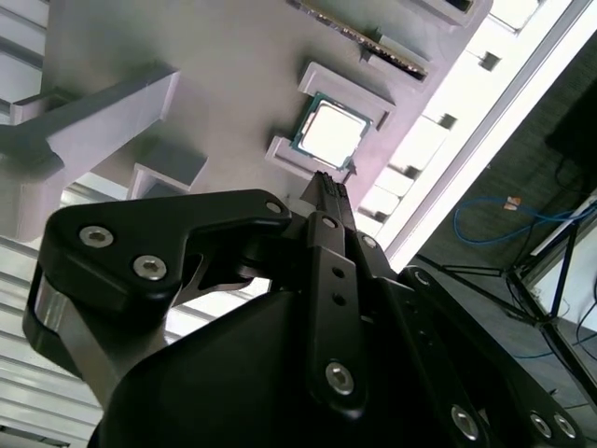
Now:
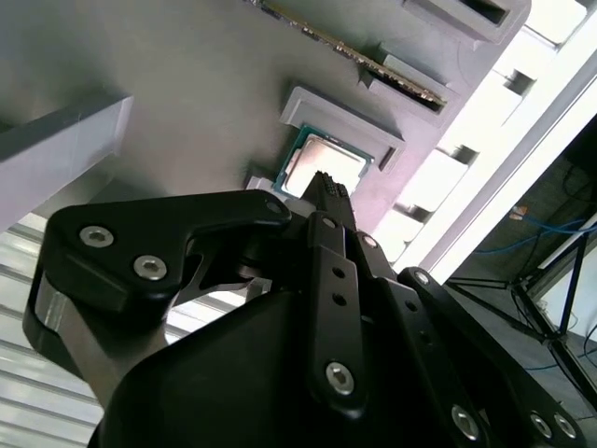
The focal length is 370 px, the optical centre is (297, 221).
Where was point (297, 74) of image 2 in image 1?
[312, 51]
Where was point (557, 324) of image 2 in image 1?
[549, 309]
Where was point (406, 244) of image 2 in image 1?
[399, 198]
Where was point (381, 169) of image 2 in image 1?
[378, 130]
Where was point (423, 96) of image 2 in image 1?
[409, 68]
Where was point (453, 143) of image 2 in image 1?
[438, 113]
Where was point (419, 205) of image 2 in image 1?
[410, 165]
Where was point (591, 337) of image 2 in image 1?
[584, 324]
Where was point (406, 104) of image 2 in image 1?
[397, 75]
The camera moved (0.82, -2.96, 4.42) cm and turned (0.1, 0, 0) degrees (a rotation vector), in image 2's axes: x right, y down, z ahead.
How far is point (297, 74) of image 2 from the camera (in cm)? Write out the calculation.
Same point in image 1: (312, 51)
Lens distortion: small
With the camera's turn undone = (312, 51) rotated by (-0.1, 0, 0) degrees = (312, 52)
Disparity in y = 52 - 74 = -22 px
Pixels from centre = 52 - 221 = -169 px
Depth = (focal length × move down - pixels from centre × move ahead) / disparity = (370 × (-2.96) - (-169) × 4.42) / (-22) = (-1095.2 - (-746.98)) / (-22) = -348.22 / (-22) = 15.8 cm
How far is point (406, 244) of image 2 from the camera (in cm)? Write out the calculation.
Same point in image 1: (399, 198)
Lens distortion: small
With the camera's turn undone = (399, 198) rotated by (-0.1, 0, 0) degrees = (399, 199)
Disparity in y = 199 - 244 = -45 px
Pixels from centre = 199 - 221 = -22 px
Depth = (focal length × move down - pixels from centre × move ahead) / disparity = (370 × (-2.96) - (-22) × 4.42) / (-45) = (-1095.2 - (-97.24)) / (-45) = -997.96 / (-45) = 22.2 cm
